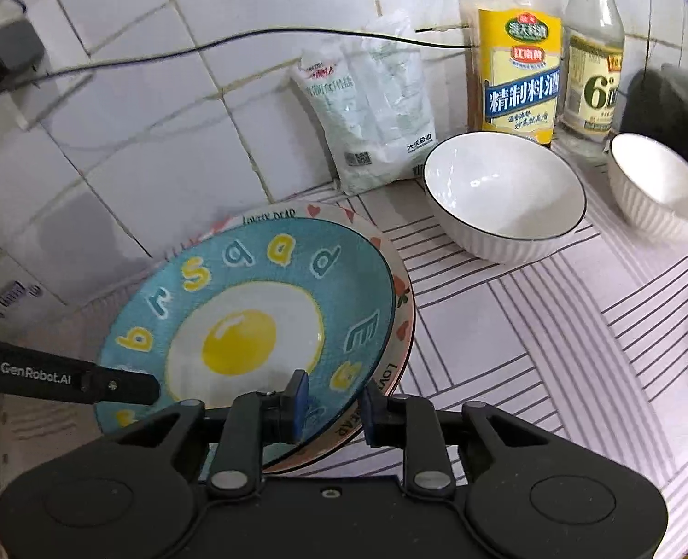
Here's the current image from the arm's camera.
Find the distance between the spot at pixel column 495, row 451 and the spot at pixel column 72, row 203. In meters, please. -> 0.374 m
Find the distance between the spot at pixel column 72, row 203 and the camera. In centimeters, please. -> Looks like 25.2 cm.
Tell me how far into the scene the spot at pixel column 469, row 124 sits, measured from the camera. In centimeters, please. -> It's 29.9 cm away.
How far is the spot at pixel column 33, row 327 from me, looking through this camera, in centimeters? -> The camera is 32.4 cm from the spot at pixel column 33, row 327.
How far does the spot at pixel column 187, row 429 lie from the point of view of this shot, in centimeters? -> Roughly 6.8 cm.
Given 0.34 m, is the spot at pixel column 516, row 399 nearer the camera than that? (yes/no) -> yes
